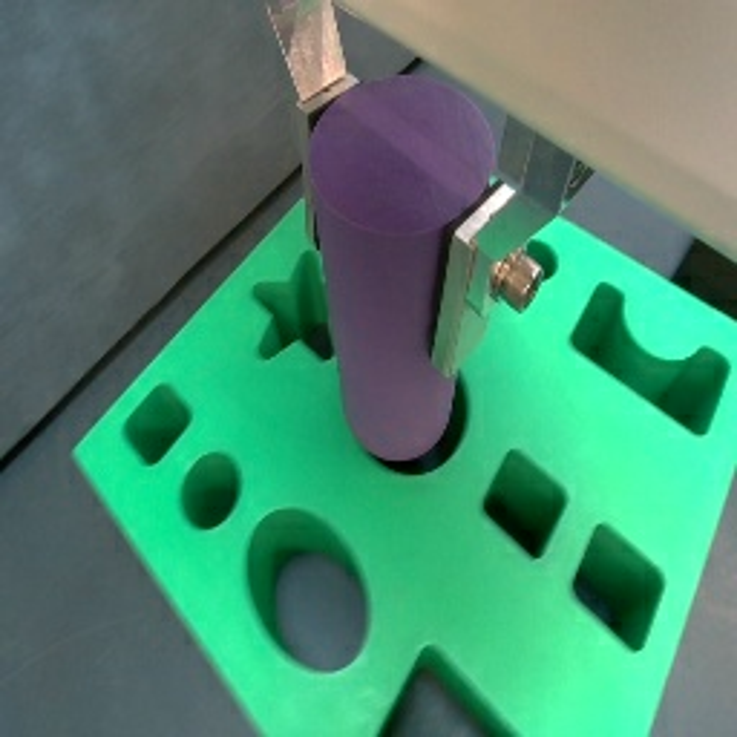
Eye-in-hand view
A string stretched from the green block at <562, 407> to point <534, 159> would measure 13 cm.
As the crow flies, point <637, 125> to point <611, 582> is 17 cm.
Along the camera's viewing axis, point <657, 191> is 6 cm out.
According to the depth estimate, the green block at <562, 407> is 20 cm from the camera.
